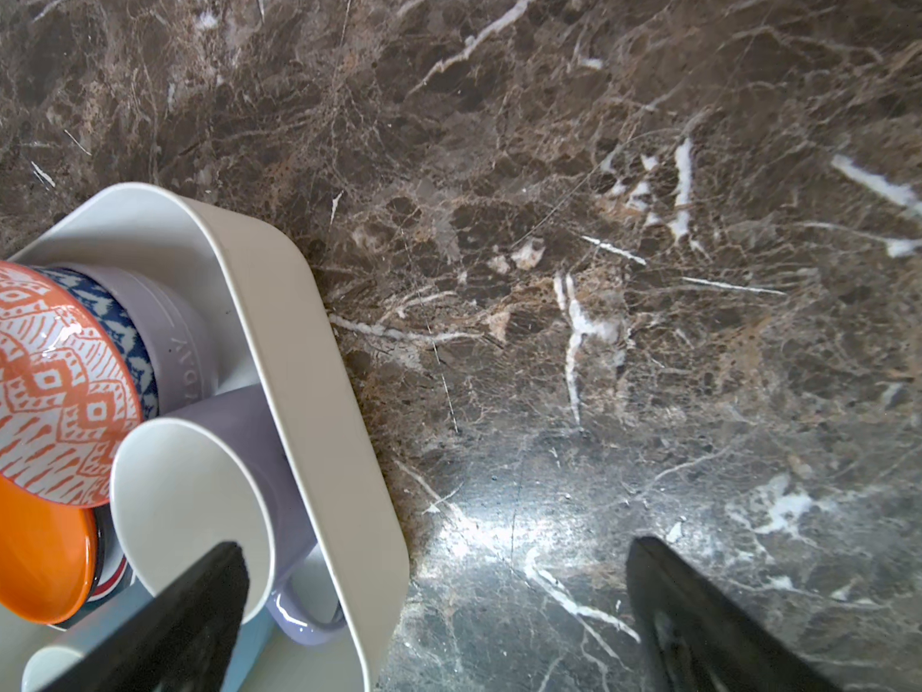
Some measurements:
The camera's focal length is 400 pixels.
camera range to the lavender mug seen at 181,504 - 18 cm
the lavender mug seen at 181,504 side-to-side offset - left 11 cm
